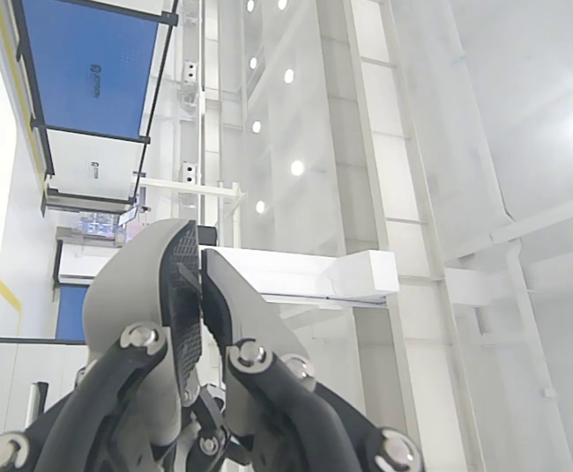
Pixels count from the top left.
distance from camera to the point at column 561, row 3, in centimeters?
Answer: It's 276.7 cm away.
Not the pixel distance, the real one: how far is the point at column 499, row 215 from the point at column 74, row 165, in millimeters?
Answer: Best guess: 3781 mm.
